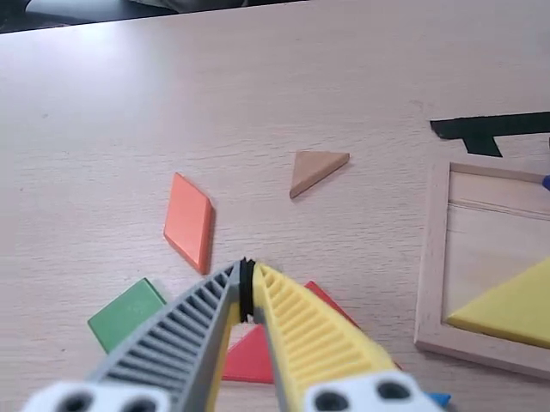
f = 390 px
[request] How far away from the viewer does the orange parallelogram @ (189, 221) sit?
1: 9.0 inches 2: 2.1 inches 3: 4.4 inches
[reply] 1: 9.0 inches
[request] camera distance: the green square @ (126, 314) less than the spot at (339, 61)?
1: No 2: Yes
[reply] 2: Yes
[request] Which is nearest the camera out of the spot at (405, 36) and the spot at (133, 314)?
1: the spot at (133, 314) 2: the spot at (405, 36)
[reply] 1: the spot at (133, 314)
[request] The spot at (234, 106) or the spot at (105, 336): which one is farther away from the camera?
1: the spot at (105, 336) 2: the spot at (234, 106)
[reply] 2: the spot at (234, 106)
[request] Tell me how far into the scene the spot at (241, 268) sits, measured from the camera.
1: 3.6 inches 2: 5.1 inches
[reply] 2: 5.1 inches
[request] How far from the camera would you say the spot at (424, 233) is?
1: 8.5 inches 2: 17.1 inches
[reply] 1: 8.5 inches
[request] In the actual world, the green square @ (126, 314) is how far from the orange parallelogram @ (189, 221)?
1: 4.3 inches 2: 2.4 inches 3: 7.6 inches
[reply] 2: 2.4 inches
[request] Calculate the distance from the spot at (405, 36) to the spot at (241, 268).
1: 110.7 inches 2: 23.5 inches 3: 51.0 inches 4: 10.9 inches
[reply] 4: 10.9 inches
